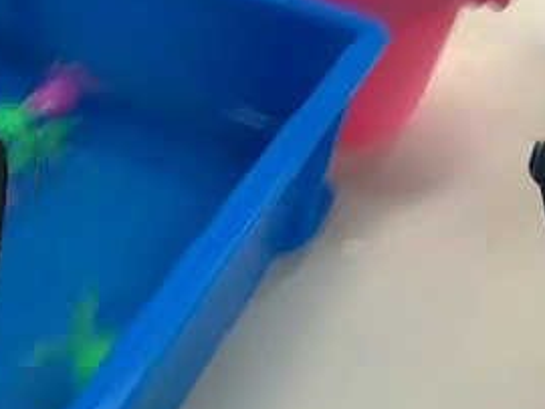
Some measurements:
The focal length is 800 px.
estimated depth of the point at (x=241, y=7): 0.282m
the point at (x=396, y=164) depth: 0.345m
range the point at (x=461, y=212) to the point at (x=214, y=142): 0.106m
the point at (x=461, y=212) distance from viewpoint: 0.331m
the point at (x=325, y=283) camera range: 0.285m
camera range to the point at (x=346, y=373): 0.256m
